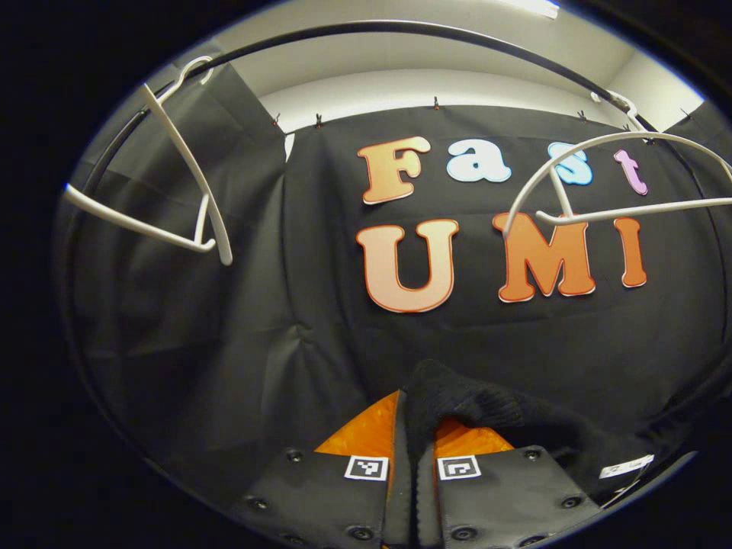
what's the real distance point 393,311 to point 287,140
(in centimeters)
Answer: 101.9
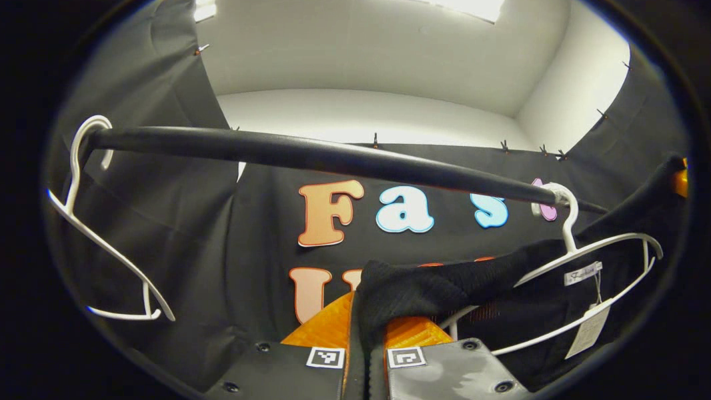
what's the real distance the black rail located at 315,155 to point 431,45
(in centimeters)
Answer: 212.4
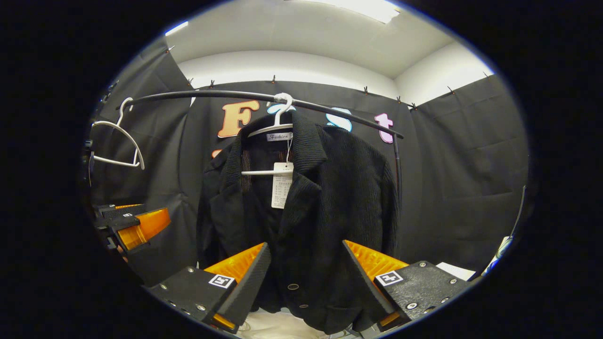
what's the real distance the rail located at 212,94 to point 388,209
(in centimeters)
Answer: 42.8
